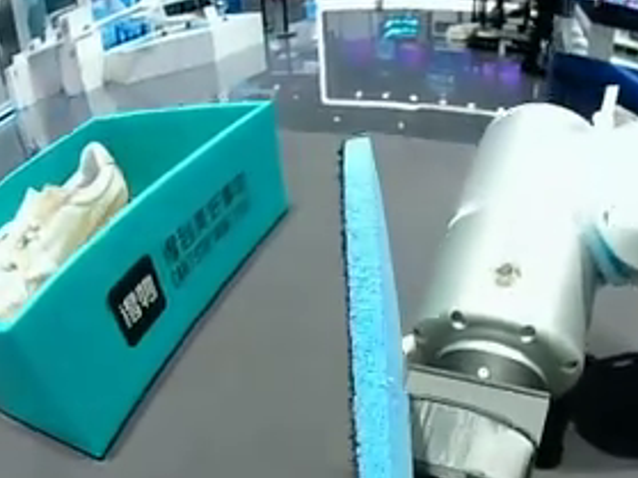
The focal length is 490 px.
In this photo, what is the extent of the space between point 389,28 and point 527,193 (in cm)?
564.3

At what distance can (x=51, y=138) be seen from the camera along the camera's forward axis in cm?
423.7

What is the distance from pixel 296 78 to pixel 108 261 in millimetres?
4463

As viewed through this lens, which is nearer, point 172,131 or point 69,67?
point 172,131

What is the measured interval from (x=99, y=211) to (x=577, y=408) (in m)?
0.527

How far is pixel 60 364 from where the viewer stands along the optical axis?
0.962 feet

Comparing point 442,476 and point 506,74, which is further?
point 506,74

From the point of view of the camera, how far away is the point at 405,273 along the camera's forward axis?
46.9cm

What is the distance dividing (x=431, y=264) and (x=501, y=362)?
0.272 meters

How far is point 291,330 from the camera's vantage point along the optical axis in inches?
16.65

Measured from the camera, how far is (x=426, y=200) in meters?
0.591

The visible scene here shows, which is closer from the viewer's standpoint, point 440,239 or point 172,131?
point 440,239

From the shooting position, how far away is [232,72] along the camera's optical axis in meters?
4.601

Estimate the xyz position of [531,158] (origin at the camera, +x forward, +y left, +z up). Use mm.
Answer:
(267, -122, 52)

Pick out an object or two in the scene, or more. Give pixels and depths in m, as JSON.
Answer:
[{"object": "insole", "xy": [376, 378], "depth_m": 0.089}]

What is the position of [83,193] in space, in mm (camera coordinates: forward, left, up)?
(504, 267, 64)

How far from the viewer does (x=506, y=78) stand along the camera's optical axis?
13.724 feet

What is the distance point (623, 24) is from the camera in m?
1.594
